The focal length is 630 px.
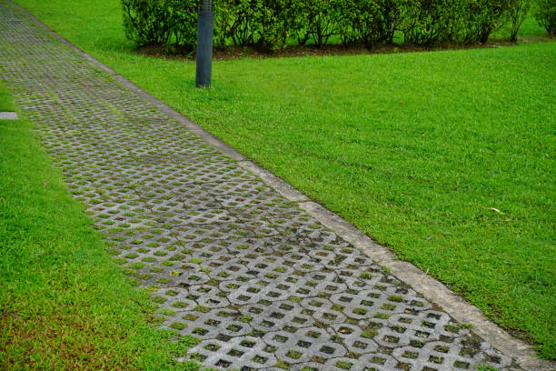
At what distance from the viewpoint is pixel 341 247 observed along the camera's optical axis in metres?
5.29

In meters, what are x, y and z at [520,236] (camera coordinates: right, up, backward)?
(2.12, -0.45, -5.50)

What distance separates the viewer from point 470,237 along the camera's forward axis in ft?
17.9

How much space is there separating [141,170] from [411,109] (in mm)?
4845

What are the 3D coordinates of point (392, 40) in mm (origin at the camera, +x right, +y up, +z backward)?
(3181, 4010, -17391)

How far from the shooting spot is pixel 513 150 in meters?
7.98

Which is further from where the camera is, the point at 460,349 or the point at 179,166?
the point at 179,166

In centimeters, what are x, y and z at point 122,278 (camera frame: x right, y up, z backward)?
(-114, -68, -458)

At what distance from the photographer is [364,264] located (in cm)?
501

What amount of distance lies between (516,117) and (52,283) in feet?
24.6

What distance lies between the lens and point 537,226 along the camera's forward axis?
5.71 meters

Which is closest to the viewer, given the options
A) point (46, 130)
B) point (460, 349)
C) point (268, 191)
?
point (460, 349)

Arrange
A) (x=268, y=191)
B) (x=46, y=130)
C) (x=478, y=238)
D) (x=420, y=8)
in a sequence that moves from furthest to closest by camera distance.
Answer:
(x=420, y=8) → (x=46, y=130) → (x=268, y=191) → (x=478, y=238)

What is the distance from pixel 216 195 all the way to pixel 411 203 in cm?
195

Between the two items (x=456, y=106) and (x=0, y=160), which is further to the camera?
(x=456, y=106)

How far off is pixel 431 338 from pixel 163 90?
8143 millimetres

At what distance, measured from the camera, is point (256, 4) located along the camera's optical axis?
14.7 meters

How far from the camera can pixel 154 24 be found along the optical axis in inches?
582

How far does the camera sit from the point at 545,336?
4.02m

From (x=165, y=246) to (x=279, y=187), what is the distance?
182cm

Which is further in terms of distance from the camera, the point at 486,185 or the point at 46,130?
the point at 46,130

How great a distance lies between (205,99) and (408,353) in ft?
24.0

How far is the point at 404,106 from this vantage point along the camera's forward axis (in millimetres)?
10234
